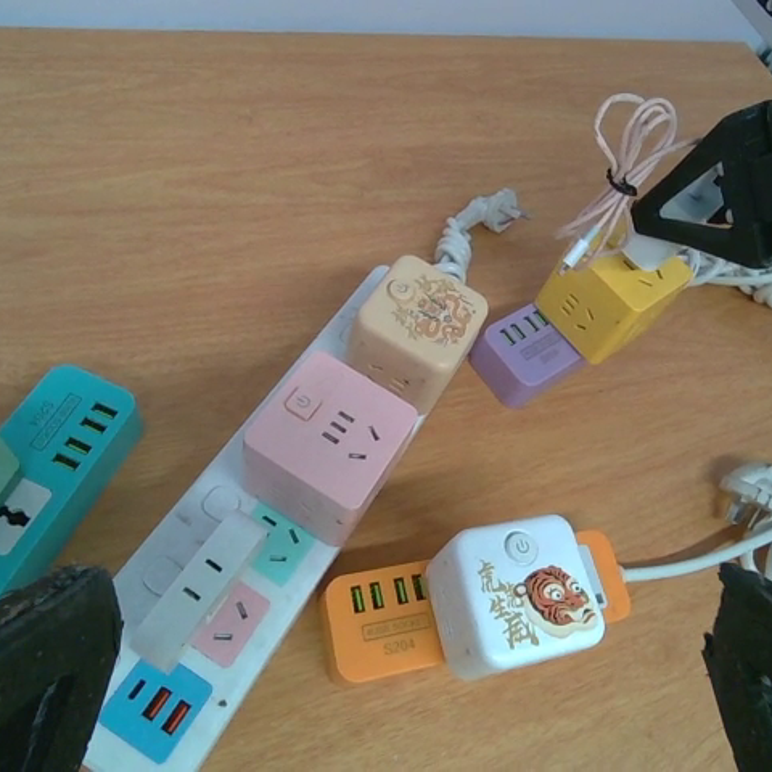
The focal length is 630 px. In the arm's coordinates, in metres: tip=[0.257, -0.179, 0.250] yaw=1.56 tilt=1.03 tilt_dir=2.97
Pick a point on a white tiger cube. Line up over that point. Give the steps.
White tiger cube: pixel (512, 595)
Going straight down, the gripper lands at: (283, 713)
Offset right in the picture ≈ 0.080 m
Offset up in the picture ≈ 0.040 m
Picture right, in the arm's axes = (cos(yaw), sin(yaw)) = (cos(1.56), sin(1.56)) = (0.011, 1.000)
Picture up, in the arm's axes = (-sin(yaw), cos(yaw)) = (-1.000, 0.011)
Move = offset right × picture right + offset up × picture up = 0.080 × (0.011, 1.000) + 0.040 × (-1.000, 0.011) = (-0.039, 0.080) m
New position = tip + move = (0.257, -0.179) + (-0.039, 0.080) = (0.218, -0.099) m
Length of the move = √((-0.039)² + 0.080²) = 0.089 m
Lined up before moving (within 0.02 m)? 0.089 ≥ 0.02, so no
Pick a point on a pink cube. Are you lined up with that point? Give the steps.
Pink cube: pixel (322, 446)
Going straight down, the gripper lands at: (283, 713)
Offset right in the picture ≈ -0.001 m
Offset up in the picture ≈ 0.097 m
Picture right, in the arm's axes = (cos(yaw), sin(yaw)) = (cos(1.56), sin(1.56)) = (0.011, 1.000)
Picture up, in the arm's axes = (-sin(yaw), cos(yaw)) = (-1.000, 0.011)
Move = offset right × picture right + offset up × picture up = -0.001 × (0.011, 1.000) + 0.097 × (-1.000, 0.011) = (-0.097, 0.000) m
New position = tip + move = (0.257, -0.179) + (-0.097, 0.000) = (0.160, -0.179) m
Length of the move = √((-0.097)² + 0.000²) = 0.097 m
Lined up (within 0.02 m)? 0.097 ≥ 0.02, so no
